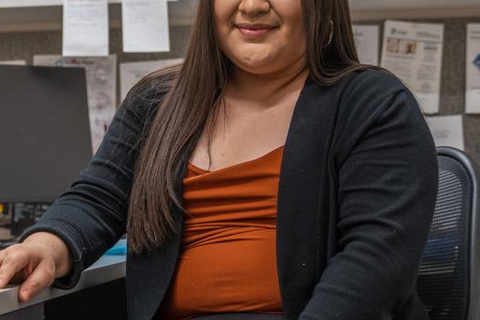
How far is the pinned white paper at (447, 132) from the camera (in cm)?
208.0
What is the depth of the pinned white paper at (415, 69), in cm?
209.0
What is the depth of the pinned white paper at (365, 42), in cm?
210.7
